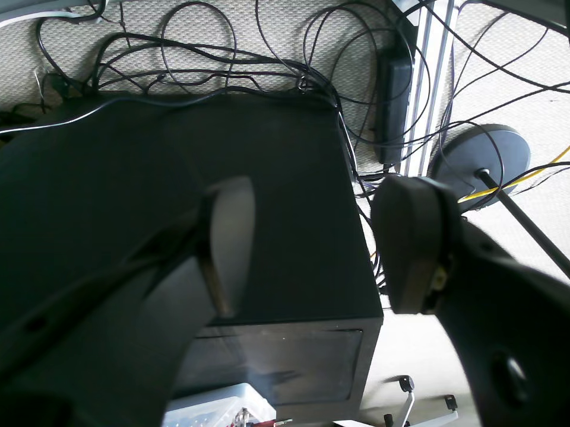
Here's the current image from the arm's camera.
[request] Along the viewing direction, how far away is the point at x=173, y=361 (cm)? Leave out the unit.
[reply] 8
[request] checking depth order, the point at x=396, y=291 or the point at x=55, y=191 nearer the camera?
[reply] point at x=396, y=291
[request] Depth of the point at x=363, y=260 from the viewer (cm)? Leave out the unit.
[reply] 28
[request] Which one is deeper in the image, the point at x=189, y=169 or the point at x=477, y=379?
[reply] point at x=189, y=169
